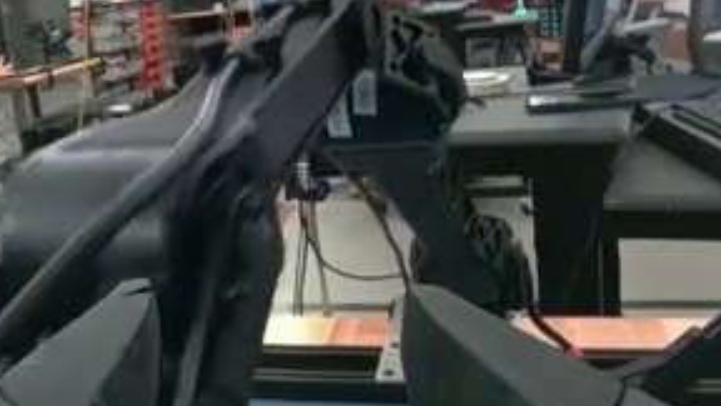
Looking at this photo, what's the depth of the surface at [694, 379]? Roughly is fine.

around 75 cm

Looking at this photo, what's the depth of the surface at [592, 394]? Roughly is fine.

around 8 cm

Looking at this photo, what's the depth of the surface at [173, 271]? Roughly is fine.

around 21 cm

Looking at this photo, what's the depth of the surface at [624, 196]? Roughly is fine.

around 111 cm

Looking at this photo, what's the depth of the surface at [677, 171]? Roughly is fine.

around 119 cm

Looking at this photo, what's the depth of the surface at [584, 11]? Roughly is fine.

around 122 cm

